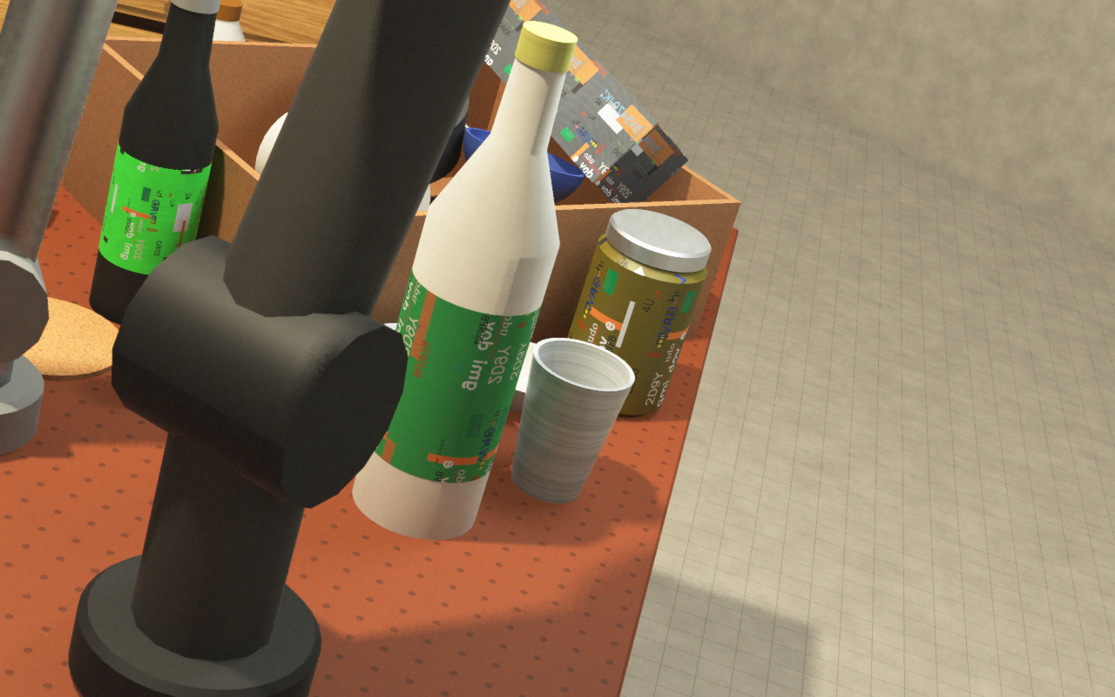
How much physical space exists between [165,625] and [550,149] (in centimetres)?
76.8

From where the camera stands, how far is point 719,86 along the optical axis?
177.52 inches

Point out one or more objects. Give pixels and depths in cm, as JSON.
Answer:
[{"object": "jar", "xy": [643, 299], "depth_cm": 118.7}, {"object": "cup", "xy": [566, 416], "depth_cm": 106.6}]

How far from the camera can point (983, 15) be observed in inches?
168.40

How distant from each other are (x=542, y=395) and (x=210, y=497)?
1.083 feet

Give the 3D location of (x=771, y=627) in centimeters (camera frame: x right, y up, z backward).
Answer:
(27.5, -35.9, -225.4)

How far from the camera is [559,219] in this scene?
4.019ft

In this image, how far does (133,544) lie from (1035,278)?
317.7 cm

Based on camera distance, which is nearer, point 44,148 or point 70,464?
point 44,148

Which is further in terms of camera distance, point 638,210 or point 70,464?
point 638,210

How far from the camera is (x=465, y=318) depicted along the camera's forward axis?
0.959 m

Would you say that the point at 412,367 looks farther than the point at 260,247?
Yes

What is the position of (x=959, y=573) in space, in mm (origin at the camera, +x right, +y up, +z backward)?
(580, -325, -2527)

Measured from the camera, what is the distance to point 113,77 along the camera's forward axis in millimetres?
1242

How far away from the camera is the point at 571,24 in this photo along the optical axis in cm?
464.0

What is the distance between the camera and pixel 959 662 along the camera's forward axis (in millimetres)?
2308

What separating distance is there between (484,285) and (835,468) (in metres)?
1.844

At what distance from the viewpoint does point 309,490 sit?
767 millimetres
